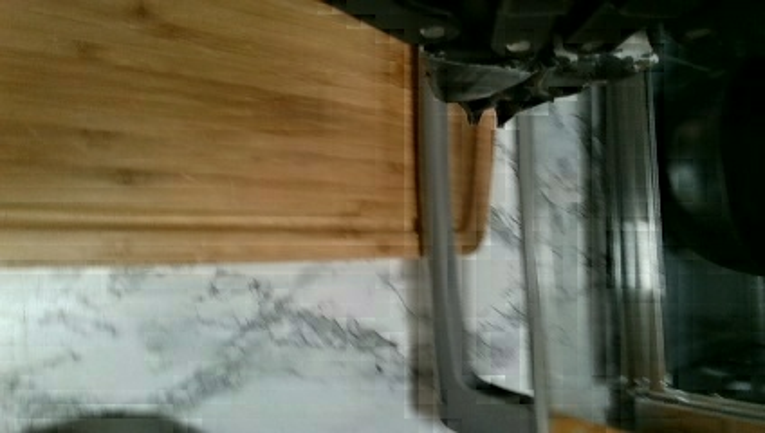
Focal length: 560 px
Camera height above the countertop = 11 in
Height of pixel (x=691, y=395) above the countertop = 3 in
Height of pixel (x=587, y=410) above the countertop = 0 in
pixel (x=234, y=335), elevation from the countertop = 0 in
